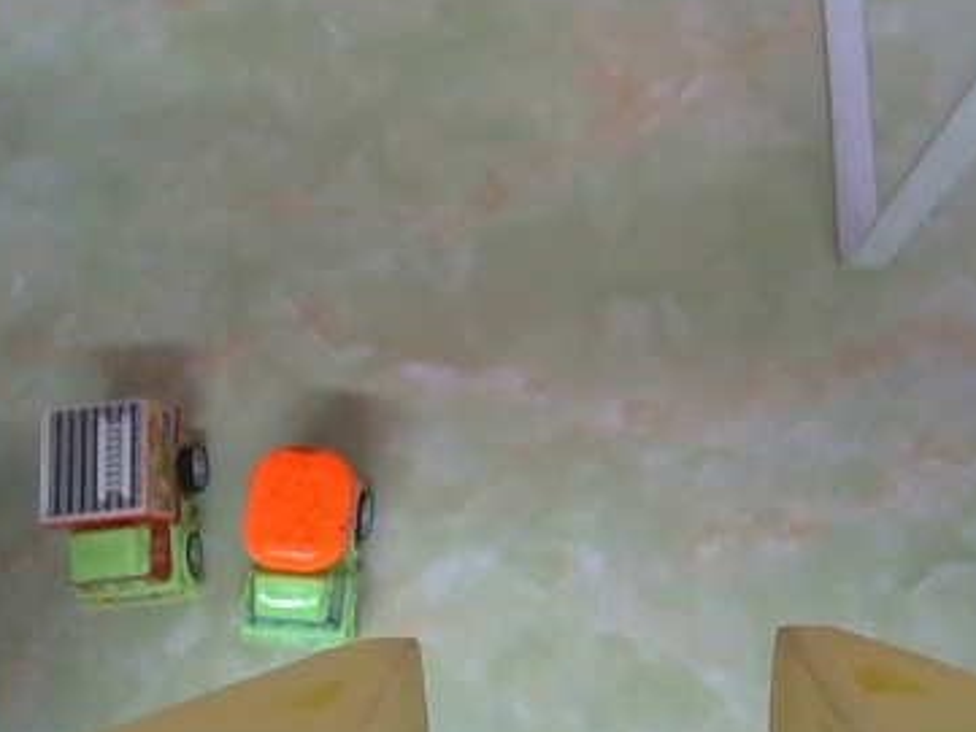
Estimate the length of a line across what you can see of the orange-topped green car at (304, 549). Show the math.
Actual size ~ 5.0 cm
Opposite edges: (293, 643), (317, 450)
Apparent size = sqrt((317 - 293)**2 + (643 - 450)**2) = 194 px
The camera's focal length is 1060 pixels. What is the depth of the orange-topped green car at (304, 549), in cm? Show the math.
Distance = focal length * actual size / apparent size = 1060 * 5.0 / 194 = 27.3 cm
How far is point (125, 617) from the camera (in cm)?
27.9
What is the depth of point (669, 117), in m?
0.321
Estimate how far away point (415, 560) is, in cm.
28.3
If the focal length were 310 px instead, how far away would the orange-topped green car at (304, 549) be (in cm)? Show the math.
Distance = focal length * actual size / apparent size = 310 * 5.0 / 194 = 8.0 cm
